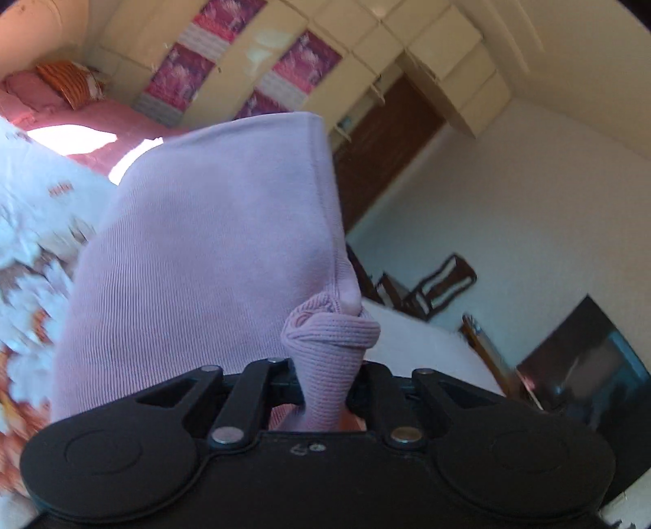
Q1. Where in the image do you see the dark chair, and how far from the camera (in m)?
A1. (439, 285), 2.49m

